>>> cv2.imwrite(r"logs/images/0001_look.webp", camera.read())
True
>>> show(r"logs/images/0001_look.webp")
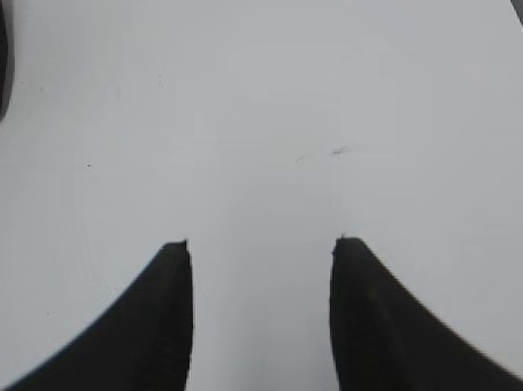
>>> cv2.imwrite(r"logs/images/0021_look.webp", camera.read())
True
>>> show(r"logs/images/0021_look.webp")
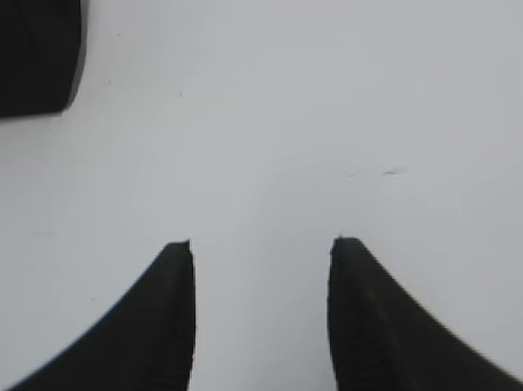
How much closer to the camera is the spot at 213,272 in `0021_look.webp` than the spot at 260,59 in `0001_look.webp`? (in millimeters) 69 millimeters
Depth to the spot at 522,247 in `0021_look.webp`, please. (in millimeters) 336 millimeters
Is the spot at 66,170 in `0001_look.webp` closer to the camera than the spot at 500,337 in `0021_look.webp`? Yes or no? no
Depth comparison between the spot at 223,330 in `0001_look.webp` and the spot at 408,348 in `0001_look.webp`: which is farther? the spot at 223,330 in `0001_look.webp`
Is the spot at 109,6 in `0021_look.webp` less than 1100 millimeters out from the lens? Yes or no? yes
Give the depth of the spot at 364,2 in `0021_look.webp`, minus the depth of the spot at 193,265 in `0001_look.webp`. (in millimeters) 109 millimeters
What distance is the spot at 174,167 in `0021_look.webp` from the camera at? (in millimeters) 384 millimeters
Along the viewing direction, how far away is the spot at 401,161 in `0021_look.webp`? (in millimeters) 372 millimeters
